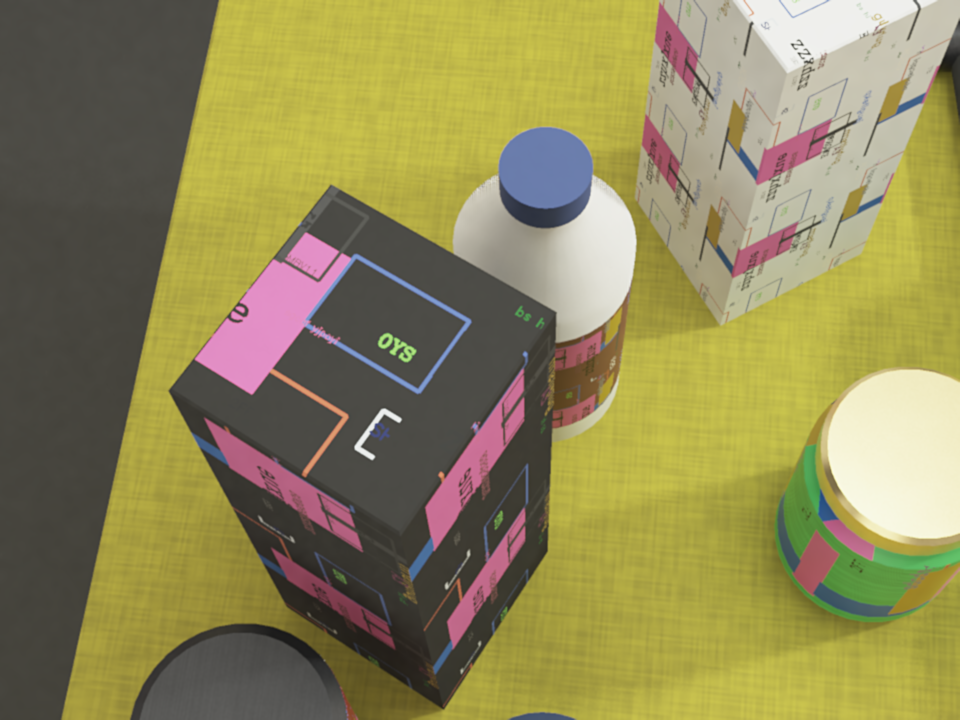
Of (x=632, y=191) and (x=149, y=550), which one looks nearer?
(x=149, y=550)

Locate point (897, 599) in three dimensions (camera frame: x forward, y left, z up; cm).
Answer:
(55.2, -15.0, -8.6)

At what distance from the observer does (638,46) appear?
69.8 cm

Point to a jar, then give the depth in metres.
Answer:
(877, 497), 0.508 metres

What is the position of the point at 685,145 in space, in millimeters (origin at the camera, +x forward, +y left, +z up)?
(581, -78, 81)

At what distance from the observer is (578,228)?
19.75 inches

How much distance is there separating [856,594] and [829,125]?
0.168m

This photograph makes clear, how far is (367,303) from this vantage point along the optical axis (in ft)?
1.338

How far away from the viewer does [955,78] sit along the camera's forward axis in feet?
2.196

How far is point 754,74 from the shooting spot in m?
0.496

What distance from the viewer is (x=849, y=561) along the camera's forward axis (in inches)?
20.89

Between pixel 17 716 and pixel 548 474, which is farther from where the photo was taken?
pixel 17 716

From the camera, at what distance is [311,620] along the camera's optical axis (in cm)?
58.7

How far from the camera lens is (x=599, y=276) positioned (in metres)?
0.515

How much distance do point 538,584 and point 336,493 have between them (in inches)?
8.87

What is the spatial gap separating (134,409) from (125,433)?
0.035 ft

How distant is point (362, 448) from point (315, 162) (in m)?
0.311

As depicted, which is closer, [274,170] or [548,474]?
[548,474]
